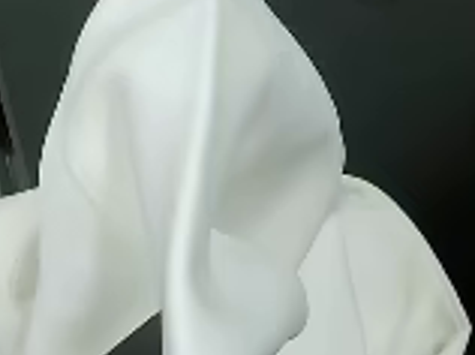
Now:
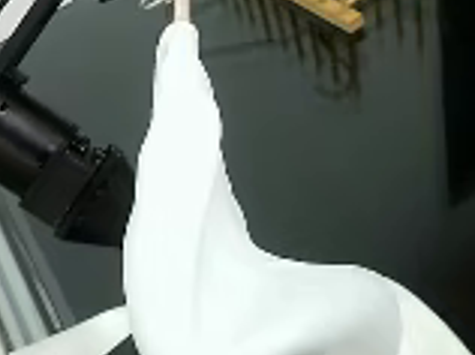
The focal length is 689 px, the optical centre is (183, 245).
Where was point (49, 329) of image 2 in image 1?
[1, 184]
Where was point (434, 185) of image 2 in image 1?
[458, 84]
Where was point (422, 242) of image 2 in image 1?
[427, 149]
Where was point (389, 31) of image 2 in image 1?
out of view
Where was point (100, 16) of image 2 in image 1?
out of view
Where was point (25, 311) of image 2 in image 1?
out of view
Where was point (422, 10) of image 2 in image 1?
out of view
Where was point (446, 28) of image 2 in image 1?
out of view
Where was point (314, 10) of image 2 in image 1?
out of view
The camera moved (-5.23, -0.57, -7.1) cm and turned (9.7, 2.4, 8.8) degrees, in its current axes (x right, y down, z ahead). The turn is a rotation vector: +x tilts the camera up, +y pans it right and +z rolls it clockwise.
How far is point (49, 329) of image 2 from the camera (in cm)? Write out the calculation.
Same point in image 1: (1, 184)
Lens distortion: small
Without the rotation = (1, 184) rotated by (-9.7, -2.4, -8.8) degrees = (-29, 332)
Disparity in x = -29 - 49 = -78 px
Pixels from centre = -29 - 183 = -212 px
Depth = (focal length * move right - pixels from centre * move ahead) / disparity = (689 * (-5.23) - (-212) * (-7.1)) / (-78) = (-3603.47 - 1505.2) / (-78) = -5108.67 / (-78) = 65.5 cm
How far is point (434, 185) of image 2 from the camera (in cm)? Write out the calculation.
Same point in image 1: (458, 84)
Lens distortion: small
Without the rotation = (458, 84) rotated by (-9.7, -2.4, -8.8) degrees = (400, 169)
Disparity in x = 400 - 434 = -34 px
Pixels from centre = 400 - 183 = 217 px
Depth = (focal length * move right - pixels from centre * move ahead) / disparity = (689 * (-5.23) - 217 * (-7.1)) / (-34) = (-3603.47 - (-1540.7)) / (-34) = -2062.77 / (-34) = 60.7 cm
